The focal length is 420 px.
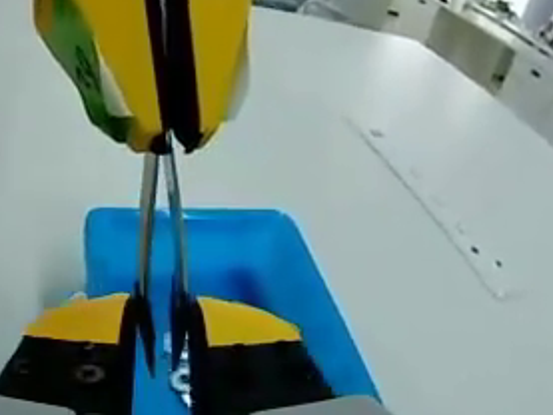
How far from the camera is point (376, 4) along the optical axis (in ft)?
11.651

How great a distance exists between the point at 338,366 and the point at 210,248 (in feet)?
0.352

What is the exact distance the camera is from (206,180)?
349 millimetres

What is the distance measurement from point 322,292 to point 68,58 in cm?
18.5

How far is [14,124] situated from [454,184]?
49.3cm

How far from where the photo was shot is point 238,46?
87mm

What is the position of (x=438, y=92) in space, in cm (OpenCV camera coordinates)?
(33.7, -20.9, 79.3)

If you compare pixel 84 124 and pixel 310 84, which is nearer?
pixel 84 124

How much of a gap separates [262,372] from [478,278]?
0.357 metres

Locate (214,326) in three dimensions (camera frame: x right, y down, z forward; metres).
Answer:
(-0.013, 0.028, 0.097)

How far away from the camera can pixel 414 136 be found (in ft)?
1.867

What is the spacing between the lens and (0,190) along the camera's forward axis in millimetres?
253

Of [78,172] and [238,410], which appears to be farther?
[78,172]

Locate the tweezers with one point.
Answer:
[150, 200]

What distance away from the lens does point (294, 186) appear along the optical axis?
38.8 centimetres

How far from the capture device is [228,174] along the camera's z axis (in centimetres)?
36.7

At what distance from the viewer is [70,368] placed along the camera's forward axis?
0.241 ft

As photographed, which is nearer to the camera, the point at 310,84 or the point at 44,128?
the point at 44,128
